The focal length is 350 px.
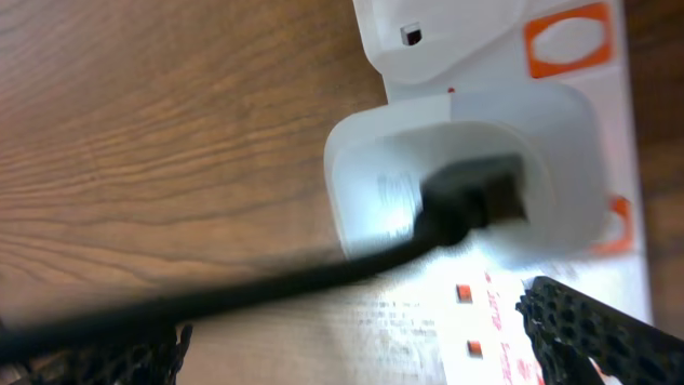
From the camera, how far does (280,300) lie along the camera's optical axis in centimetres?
19.7

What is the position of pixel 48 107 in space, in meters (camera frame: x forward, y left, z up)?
(0.249, 0.213, 0.062)

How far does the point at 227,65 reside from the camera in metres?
0.172

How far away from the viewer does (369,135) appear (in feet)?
0.292

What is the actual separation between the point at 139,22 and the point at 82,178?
0.435 ft

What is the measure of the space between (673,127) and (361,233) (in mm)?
100

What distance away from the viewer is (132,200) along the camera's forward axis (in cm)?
23.4

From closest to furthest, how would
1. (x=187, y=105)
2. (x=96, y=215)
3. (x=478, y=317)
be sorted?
1. (x=478, y=317)
2. (x=187, y=105)
3. (x=96, y=215)

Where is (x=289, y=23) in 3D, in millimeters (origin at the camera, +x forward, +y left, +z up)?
(152, 23, 74)

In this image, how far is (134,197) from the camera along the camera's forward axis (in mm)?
232

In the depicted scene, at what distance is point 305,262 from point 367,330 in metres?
0.047

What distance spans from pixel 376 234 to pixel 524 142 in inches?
1.68

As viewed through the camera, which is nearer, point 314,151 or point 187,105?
point 314,151

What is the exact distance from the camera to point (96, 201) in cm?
25.4

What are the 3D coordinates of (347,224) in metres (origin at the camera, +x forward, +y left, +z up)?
(0.101, -0.002, -0.009)

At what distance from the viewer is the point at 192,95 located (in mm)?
187

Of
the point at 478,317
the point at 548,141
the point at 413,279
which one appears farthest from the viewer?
the point at 413,279

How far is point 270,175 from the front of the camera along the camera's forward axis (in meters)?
0.178

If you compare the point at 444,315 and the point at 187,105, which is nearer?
the point at 444,315

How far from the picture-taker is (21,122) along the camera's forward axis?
0.271m

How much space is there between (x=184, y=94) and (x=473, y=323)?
0.584 ft

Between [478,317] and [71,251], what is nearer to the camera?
[478,317]

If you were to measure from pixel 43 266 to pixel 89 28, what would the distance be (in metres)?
0.239
